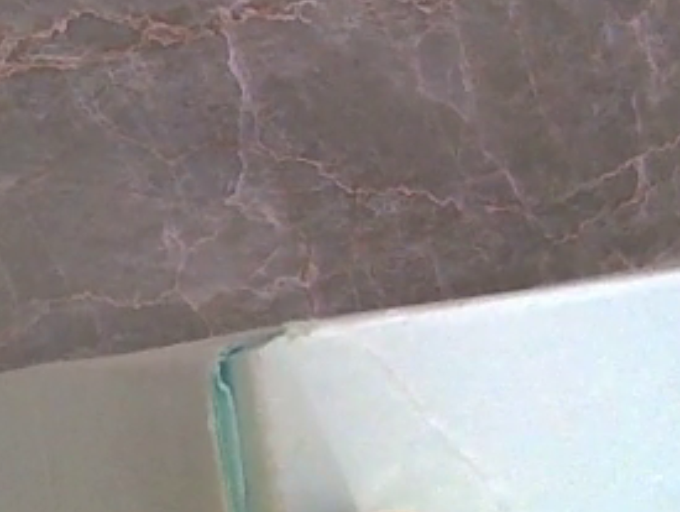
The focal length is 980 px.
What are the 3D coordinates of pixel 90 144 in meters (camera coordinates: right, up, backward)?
(-0.050, 0.022, -0.192)

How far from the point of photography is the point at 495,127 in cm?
26.1

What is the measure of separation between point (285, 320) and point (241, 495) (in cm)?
12.2

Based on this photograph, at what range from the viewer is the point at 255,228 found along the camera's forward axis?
8.37 inches

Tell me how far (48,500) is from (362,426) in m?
0.056

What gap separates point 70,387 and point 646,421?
0.071 metres

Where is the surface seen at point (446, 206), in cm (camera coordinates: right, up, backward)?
(2.6, 1.3, -24.6)

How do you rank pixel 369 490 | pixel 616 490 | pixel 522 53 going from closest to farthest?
1. pixel 369 490
2. pixel 616 490
3. pixel 522 53

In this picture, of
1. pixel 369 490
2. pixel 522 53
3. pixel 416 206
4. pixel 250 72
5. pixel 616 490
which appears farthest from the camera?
pixel 522 53

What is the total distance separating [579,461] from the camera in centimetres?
11.4

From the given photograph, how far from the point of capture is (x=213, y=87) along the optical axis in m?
0.211

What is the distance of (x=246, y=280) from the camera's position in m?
0.209

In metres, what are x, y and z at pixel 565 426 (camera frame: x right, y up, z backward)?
(0.025, -0.019, -0.113)

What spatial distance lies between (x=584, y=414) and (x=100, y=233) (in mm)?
109

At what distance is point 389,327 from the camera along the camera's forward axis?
0.100 meters

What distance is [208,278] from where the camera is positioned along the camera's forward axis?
204 millimetres

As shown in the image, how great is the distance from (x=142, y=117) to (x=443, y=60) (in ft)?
0.292

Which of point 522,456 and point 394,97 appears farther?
point 394,97

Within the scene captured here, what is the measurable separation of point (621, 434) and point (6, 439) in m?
0.087

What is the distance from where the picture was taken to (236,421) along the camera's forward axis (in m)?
0.092

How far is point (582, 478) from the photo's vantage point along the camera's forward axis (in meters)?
0.114

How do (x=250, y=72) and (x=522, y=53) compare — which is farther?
(x=522, y=53)
